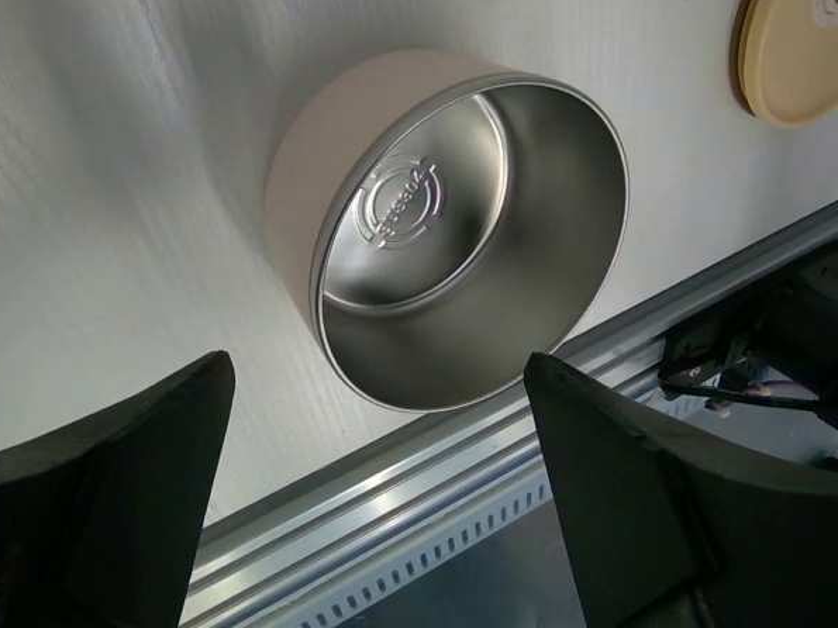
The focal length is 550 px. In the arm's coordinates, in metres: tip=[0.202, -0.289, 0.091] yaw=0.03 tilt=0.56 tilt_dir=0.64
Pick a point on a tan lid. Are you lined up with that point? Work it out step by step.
Tan lid: at (789, 37)
Going straight down, the gripper lands at: (288, 245)
Error right in the image ~ 0.250 m
Error up in the image ~ 0.066 m
Image right, in the arm's axes = (cos(yaw), sin(yaw)) = (cos(0.03), sin(0.03)) = (1.000, 0.030)
Image up, in the arm's axes = (-sin(yaw), cos(yaw)) = (-0.030, 1.000)
Move = error right * image right + error up * image up = 0.250 * (1.000, 0.030) + 0.066 * (-0.030, 1.000) = (0.248, 0.074) m
Target = tip + move = (0.202, -0.289) + (0.248, 0.074) = (0.450, -0.215) m
Length of the move = sqrt(0.248**2 + 0.074**2) = 0.259 m
Lined up (within 0.02 m)? 0.259 >= 0.02, so no
